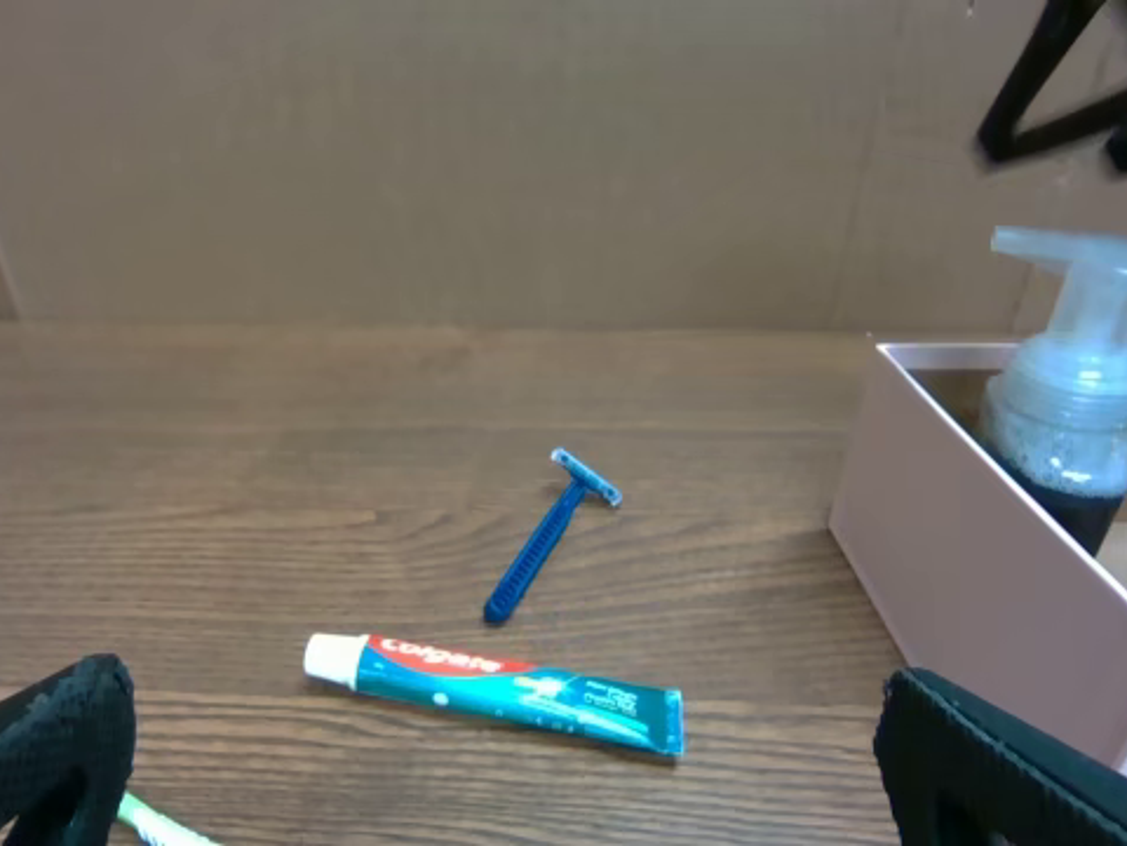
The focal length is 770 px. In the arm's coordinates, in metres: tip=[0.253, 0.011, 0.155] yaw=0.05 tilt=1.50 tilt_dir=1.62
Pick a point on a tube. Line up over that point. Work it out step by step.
Tube: at (402, 670)
Where the gripper would land: below the picture
Offset right in the picture ≈ -0.039 m
Offset up in the picture ≈ 0.136 m
Picture right, in the arm's axes = (cos(yaw), sin(yaw)) = (cos(0.05), sin(0.05)) = (0.999, 0.050)
Picture up, in the arm's axes = (-sin(yaw), cos(yaw)) = (-0.050, 0.999)
Move = offset right * picture right + offset up * picture up = -0.039 * (0.999, 0.050) + 0.136 * (-0.050, 0.999) = (-0.046, 0.134) m
Goal = tip + move = (0.253, 0.011) + (-0.046, 0.134) = (0.207, 0.145) m
Distance to move = sqrt((-0.046)^2 + 0.134^2) = 0.142 m
Lined up already (within 0.02 m)? 0.142 >= 0.02, so no
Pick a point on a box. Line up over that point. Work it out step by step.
Box: at (1107, 645)
Where the gripper would land: below the picture
Offset right in the picture ≈ 0.162 m
Offset up in the picture ≈ 0.082 m
Picture right, in the arm's axes = (cos(yaw), sin(yaw)) = (cos(0.05), sin(0.05)) = (0.999, 0.050)
Picture up, in the arm's axes = (-sin(yaw), cos(yaw)) = (-0.050, 0.999)
Move = offset right * picture right + offset up * picture up = 0.162 * (0.999, 0.050) + 0.082 * (-0.050, 0.999) = (0.158, 0.090) m
Goal = tip + move = (0.253, 0.011) + (0.158, 0.090) = (0.411, 0.101) m
Distance to move = sqrt(0.158^2 + 0.090^2) = 0.182 m
Lined up already (within 0.02 m)? 0.182 >= 0.02, so no
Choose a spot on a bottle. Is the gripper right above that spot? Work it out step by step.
Bottle: at (1060, 407)
Where the gripper would land: below the picture
Offset right in the picture ≈ 0.191 m
Offset up in the picture ≈ 0.166 m
Picture right, in the arm's axes = (cos(yaw), sin(yaw)) = (cos(0.05), sin(0.05)) = (0.999, 0.050)
Picture up, in the arm's axes = (-sin(yaw), cos(yaw)) = (-0.050, 0.999)
Move = offset right * picture right + offset up * picture up = 0.191 * (0.999, 0.050) + 0.166 * (-0.050, 0.999) = (0.183, 0.175) m
Goal = tip + move = (0.253, 0.011) + (0.183, 0.175) = (0.436, 0.186) m
Distance to move = sqrt(0.183^2 + 0.175^2) = 0.253 m
Lined up (within 0.02 m)? 0.253 >= 0.02, so no
